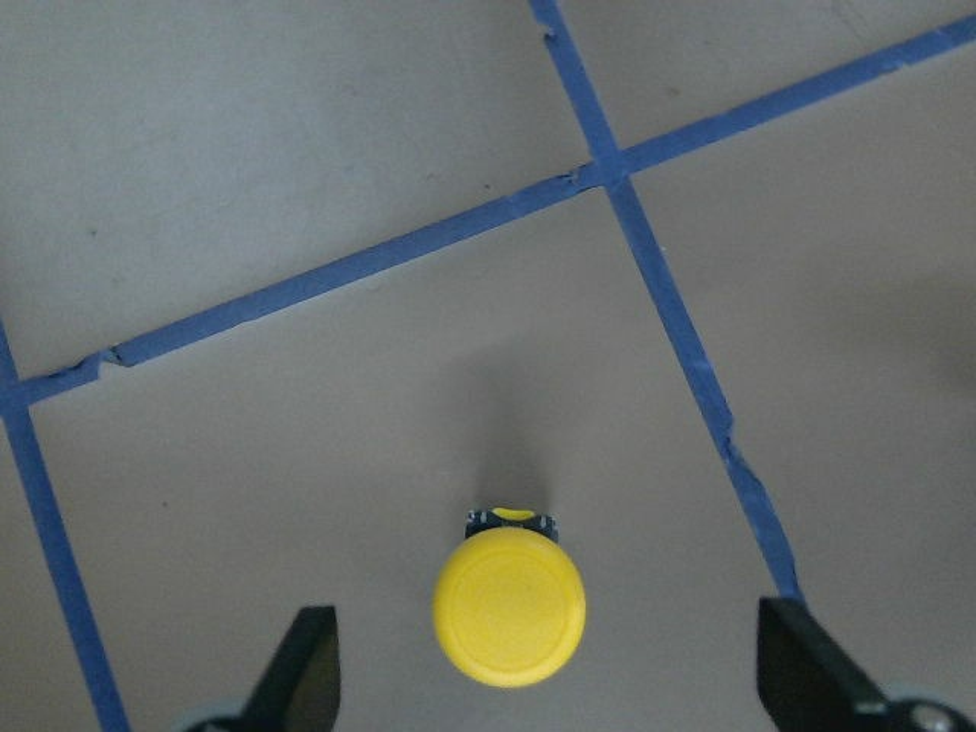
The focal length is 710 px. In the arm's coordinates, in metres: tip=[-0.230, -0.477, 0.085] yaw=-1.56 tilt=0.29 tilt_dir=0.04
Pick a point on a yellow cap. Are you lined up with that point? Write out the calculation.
Yellow cap: at (510, 601)
Where the gripper would land: (539, 607)
Error right in the picture ≈ -0.007 m
Error up in the picture ≈ 0.001 m
Picture right, in the arm's axes = (cos(yaw), sin(yaw)) = (cos(-1.56), sin(-1.56)) = (0.011, -1.000)
Picture up, in the arm's axes = (-sin(yaw), cos(yaw)) = (1.000, 0.011)
Move = error right * picture right + error up * picture up = -0.007 * (0.011, -1.000) + 0.001 * (1.000, 0.011) = (0.001, 0.007) m
Goal = tip + move = (-0.230, -0.477) + (0.001, 0.007) = (-0.229, -0.470) m
Distance to move = sqrt(0.001^2 + 0.007^2) = 0.007 m
Lined up (within 0.02 m)? 0.007 < 0.02, so yes
